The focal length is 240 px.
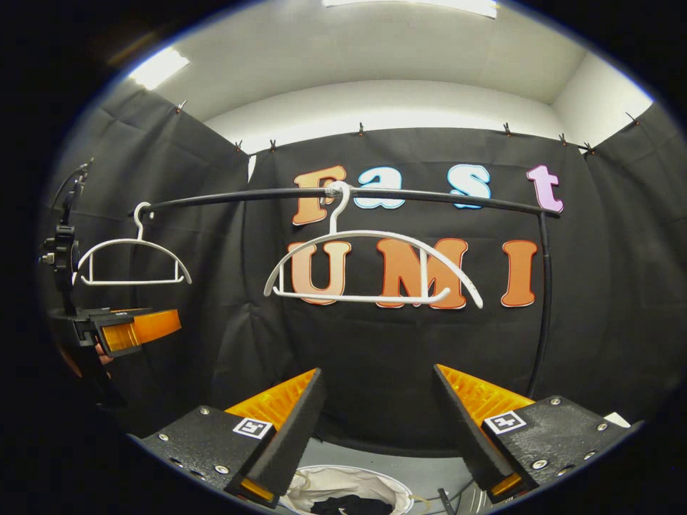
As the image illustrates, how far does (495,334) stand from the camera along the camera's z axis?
756mm

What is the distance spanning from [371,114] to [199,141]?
1078mm

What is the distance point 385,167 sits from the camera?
1015 millimetres

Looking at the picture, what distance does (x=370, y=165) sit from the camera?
1.045 metres

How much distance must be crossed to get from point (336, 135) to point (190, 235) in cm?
99.0

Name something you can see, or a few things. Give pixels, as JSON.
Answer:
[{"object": "white laundry hamper", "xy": [313, 487]}]

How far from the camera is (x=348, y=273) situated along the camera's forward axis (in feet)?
3.345

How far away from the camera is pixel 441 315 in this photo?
0.851 metres

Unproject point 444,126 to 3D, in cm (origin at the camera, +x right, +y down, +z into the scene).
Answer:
(53.9, -85.0, 100.2)

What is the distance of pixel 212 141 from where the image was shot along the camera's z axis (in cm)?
103.0

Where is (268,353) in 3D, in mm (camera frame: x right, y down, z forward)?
(-435, 600, 1131)

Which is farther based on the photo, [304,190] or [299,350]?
[299,350]

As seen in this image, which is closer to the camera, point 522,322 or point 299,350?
point 522,322

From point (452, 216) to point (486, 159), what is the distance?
0.394 m

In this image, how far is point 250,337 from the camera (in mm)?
1117

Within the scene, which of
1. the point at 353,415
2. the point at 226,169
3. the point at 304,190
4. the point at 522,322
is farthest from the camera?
the point at 226,169

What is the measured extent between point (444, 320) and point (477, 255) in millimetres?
341

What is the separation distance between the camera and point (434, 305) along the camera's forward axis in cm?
86.4
